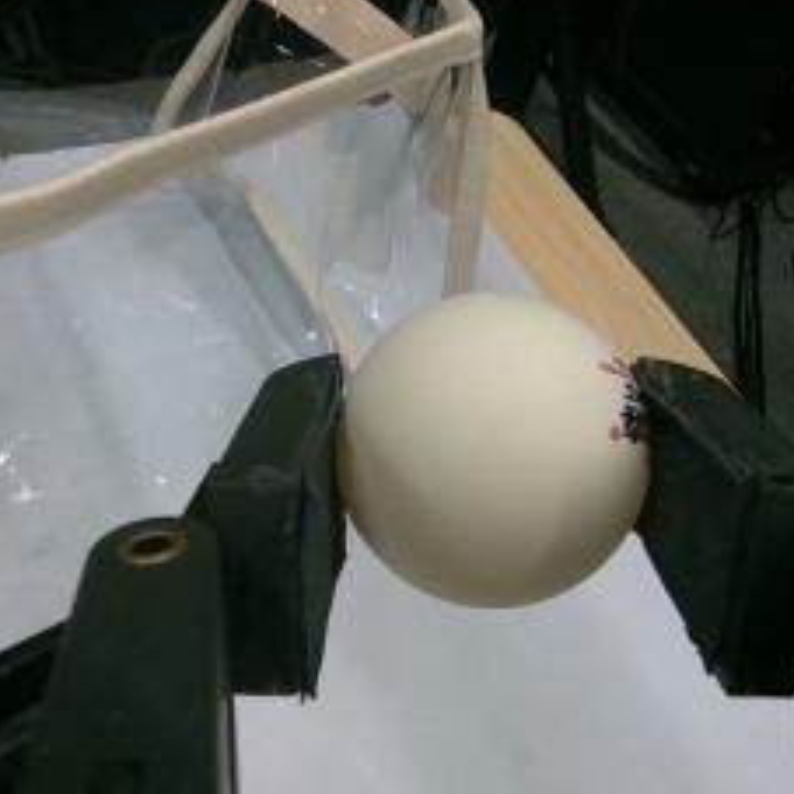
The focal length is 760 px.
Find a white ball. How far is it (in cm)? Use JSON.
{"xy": [491, 449], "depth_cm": 8.4}
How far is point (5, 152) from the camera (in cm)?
40.5
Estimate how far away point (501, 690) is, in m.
0.308
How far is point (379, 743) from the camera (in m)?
0.287
